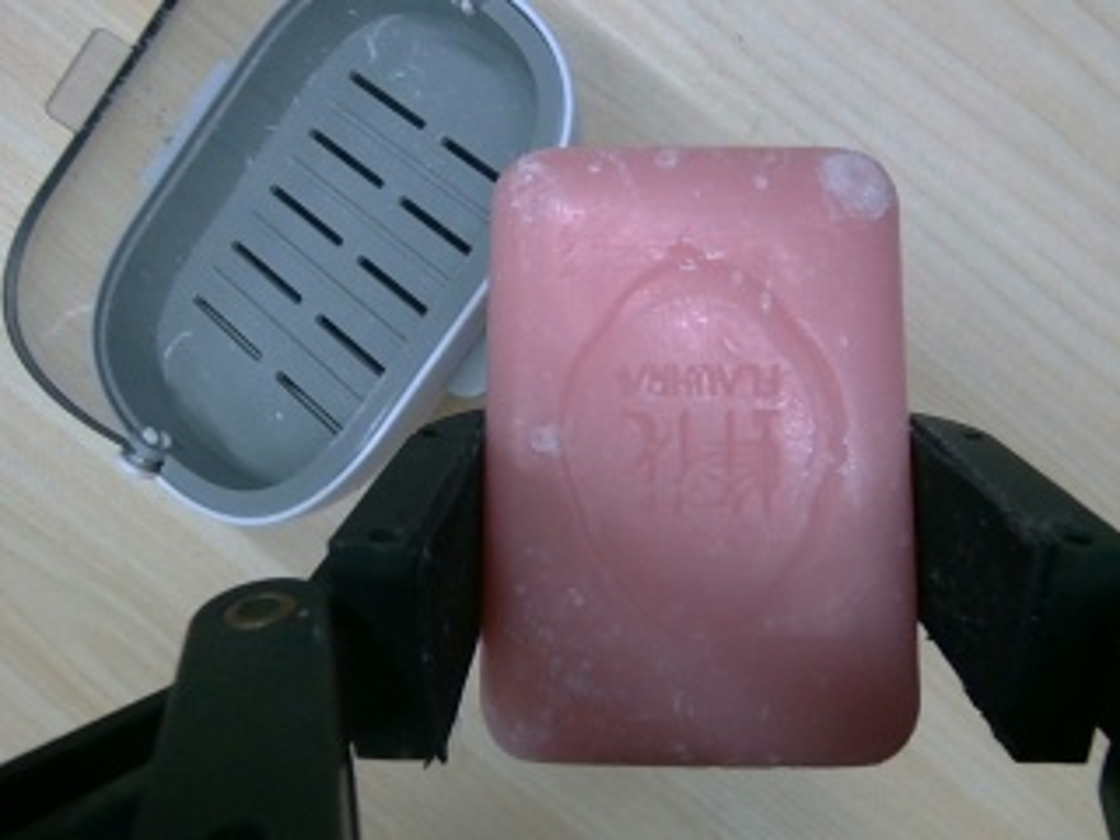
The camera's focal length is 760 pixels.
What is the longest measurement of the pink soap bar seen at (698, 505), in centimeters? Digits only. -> 7.1
